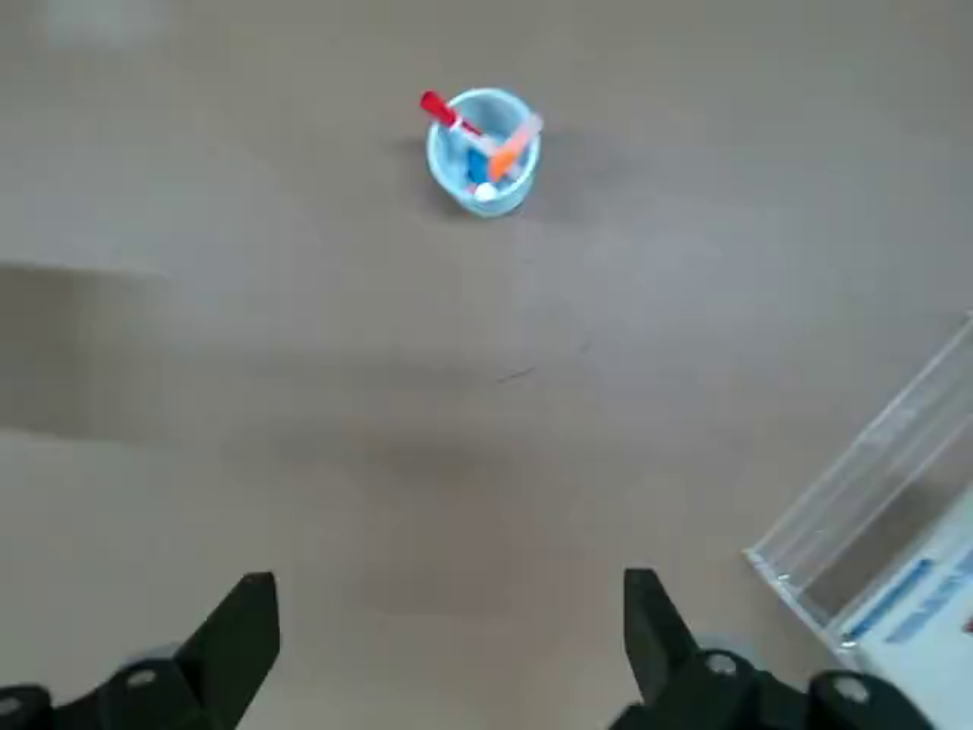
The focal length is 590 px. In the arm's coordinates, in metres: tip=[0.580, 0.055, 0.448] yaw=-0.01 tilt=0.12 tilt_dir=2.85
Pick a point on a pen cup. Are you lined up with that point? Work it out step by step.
Pen cup: at (482, 151)
Spot straight below the gripper: (530, 385)
Error right in the picture ≈ -0.038 m
Error up in the picture ≈ 0.213 m
Picture right, in the arm's axes = (cos(yaw), sin(yaw)) = (cos(-0.01), sin(-0.01)) = (1.000, -0.010)
Picture up, in the arm's axes = (-sin(yaw), cos(yaw)) = (0.010, 1.000)
Move = error right × picture right + error up × picture up = -0.038 × (1.000, -0.010) + 0.213 × (0.010, 1.000) = (-0.036, 0.213) m
New position = tip + move = (0.580, 0.055) + (-0.036, 0.213) = (0.544, 0.268) m
Length of the move = √((-0.036)² + 0.213²) = 0.216 m
Lined up (within 0.02 m)? 0.216 ≥ 0.02, so no
